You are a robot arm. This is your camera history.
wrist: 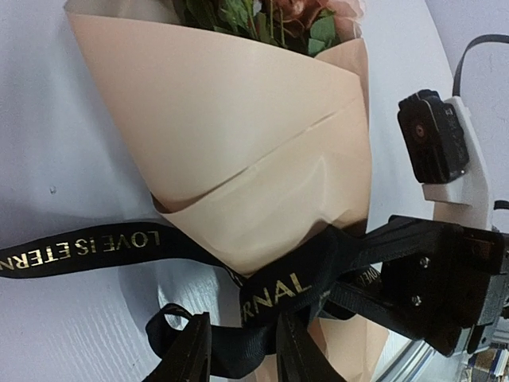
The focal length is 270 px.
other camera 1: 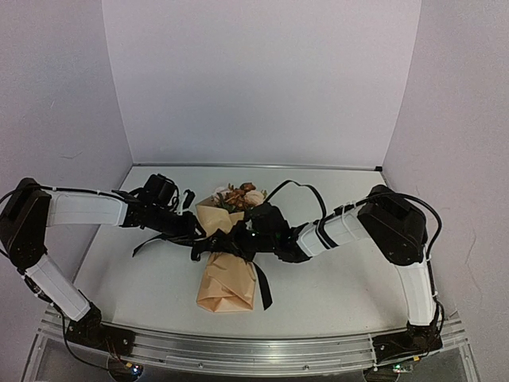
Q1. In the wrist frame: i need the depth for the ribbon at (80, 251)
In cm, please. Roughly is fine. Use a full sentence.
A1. The camera sees the ribbon at (80, 251) at a depth of 13 cm.

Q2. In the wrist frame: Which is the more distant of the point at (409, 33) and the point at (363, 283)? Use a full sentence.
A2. Of the point at (409, 33) and the point at (363, 283), the one sitting further away is the point at (409, 33).

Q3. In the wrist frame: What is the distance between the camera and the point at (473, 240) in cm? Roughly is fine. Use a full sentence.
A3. The point at (473, 240) appears at a camera distance of 11 cm.

